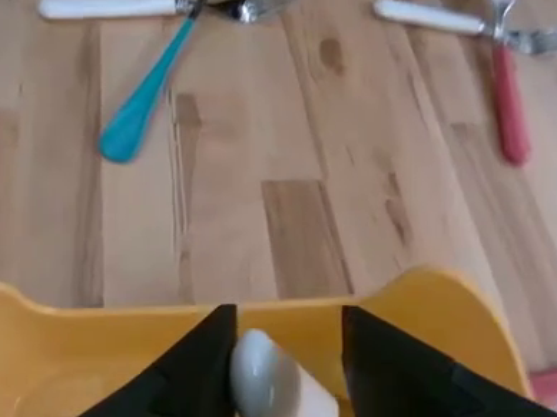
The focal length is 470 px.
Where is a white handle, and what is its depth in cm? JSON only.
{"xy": [60, 6], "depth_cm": 29.2}
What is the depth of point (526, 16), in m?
0.387
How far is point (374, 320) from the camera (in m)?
0.093
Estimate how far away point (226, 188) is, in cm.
26.5
